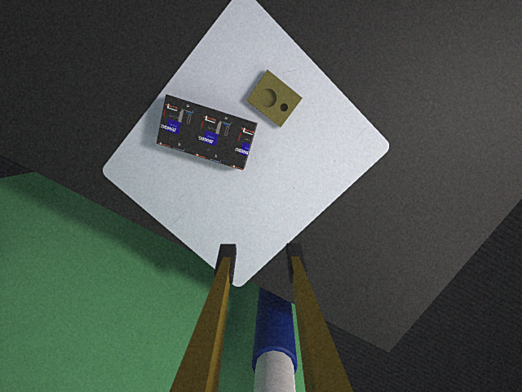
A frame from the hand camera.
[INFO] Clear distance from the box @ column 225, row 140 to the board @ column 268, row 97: 1.6 cm
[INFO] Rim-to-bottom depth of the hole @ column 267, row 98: 0.6 cm
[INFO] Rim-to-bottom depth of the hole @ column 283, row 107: 0.9 cm
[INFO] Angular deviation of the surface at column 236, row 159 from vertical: 90 deg
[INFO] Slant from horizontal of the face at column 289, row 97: 0 deg
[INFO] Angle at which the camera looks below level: 75 deg
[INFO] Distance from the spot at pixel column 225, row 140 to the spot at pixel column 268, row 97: 9.3 cm
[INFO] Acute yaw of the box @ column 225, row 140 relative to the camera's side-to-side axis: 17 deg
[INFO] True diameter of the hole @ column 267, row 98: 2.7 cm
